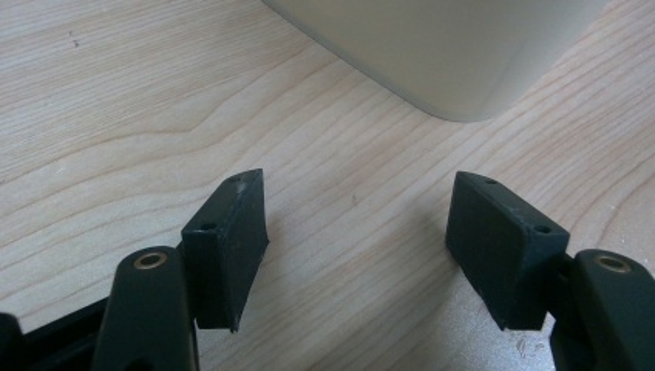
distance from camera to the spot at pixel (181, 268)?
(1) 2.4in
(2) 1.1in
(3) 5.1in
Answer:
(1) 2.4in
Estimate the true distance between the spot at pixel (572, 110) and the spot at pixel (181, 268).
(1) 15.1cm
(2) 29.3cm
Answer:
(1) 15.1cm
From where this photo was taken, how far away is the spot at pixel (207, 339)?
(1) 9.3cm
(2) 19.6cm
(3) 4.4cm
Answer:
(1) 9.3cm
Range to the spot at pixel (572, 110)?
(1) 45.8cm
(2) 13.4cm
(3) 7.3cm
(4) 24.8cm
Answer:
(2) 13.4cm
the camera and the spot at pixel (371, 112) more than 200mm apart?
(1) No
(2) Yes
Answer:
(1) No
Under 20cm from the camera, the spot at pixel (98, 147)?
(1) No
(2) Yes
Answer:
(2) Yes
